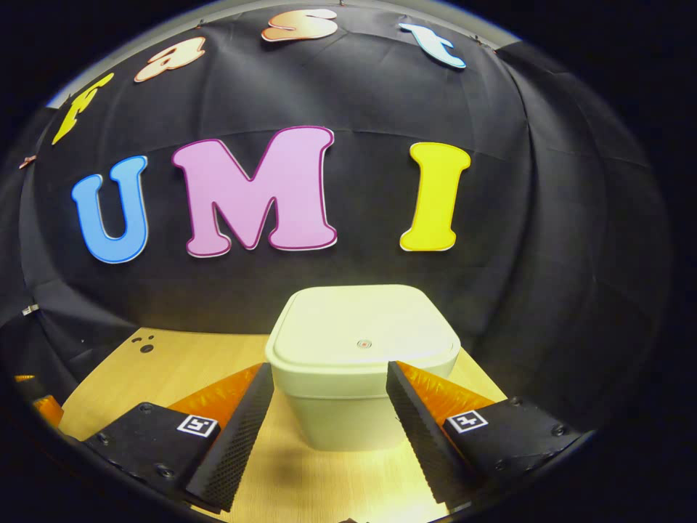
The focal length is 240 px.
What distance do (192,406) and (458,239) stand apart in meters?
0.62

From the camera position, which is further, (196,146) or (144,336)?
(144,336)

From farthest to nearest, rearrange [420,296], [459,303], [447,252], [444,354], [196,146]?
1. [459,303]
2. [447,252]
3. [196,146]
4. [420,296]
5. [444,354]

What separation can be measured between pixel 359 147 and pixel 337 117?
89 millimetres

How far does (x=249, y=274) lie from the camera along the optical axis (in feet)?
1.73

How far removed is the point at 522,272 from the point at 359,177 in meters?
0.57

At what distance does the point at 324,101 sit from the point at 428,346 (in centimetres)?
51.3

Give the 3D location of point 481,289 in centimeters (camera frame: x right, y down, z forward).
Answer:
(41.3, 9.3, 64.0)

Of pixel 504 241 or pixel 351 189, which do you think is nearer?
pixel 351 189

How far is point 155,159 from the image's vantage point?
0.34 metres

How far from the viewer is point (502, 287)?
638 millimetres

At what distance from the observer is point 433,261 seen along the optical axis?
22.66 inches

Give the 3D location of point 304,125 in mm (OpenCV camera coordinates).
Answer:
(-80, -314, 394)

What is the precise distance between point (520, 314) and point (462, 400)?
689 mm

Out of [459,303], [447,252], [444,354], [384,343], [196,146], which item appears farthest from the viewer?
[459,303]

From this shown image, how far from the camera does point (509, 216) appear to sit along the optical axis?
54.5 centimetres

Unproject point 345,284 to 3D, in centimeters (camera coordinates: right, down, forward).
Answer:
(-0.6, 6.3, 57.0)

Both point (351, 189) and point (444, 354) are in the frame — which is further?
point (351, 189)

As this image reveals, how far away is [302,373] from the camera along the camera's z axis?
17.5 cm

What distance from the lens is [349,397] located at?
18.5cm

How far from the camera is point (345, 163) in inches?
17.42

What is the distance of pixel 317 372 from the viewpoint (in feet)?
0.58

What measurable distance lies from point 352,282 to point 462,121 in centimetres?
54.1
